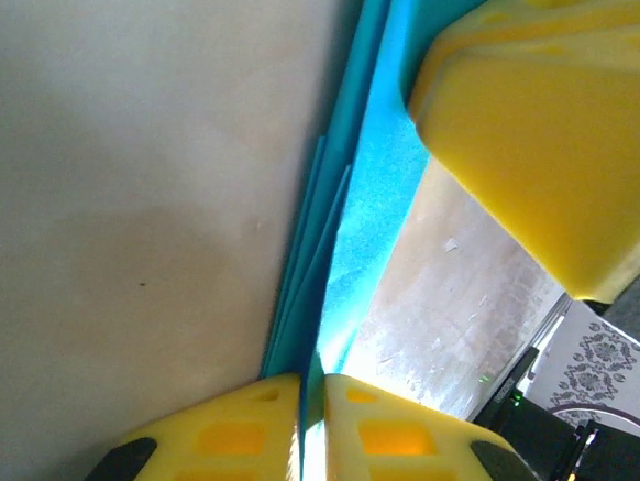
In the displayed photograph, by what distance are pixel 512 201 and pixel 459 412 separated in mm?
271

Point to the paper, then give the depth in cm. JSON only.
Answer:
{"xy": [372, 189], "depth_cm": 8.3}

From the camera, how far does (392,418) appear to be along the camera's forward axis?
2.81 inches

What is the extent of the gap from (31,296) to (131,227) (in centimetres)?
1.3

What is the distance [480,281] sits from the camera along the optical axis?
0.629ft

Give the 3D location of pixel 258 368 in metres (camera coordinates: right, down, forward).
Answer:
(-0.012, 0.025, 0.086)

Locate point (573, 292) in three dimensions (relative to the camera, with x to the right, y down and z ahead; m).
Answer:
(0.037, 0.008, 0.064)

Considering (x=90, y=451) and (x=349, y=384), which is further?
(x=349, y=384)

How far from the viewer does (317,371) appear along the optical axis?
9.3 centimetres

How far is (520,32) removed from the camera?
0.068 metres

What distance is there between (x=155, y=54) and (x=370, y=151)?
0.042m

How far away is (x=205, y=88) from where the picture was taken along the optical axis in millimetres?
52

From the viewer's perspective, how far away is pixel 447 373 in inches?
8.58

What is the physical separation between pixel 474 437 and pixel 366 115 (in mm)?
53

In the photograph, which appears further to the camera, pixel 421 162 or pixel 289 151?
pixel 421 162

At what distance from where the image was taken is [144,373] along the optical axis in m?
0.063

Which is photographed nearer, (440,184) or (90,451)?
(90,451)

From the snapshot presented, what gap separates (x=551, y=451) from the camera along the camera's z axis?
0.382m
